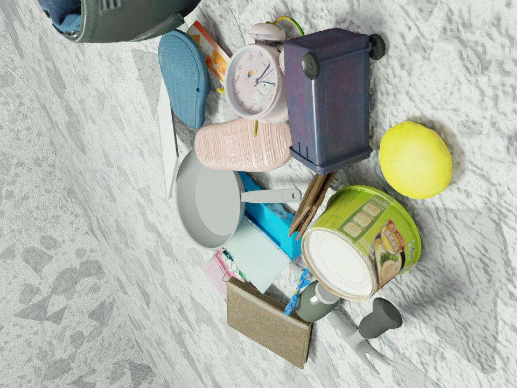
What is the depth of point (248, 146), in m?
0.778
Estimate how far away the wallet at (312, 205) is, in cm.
69.9
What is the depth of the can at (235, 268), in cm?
110.1
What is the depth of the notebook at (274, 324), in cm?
106.8
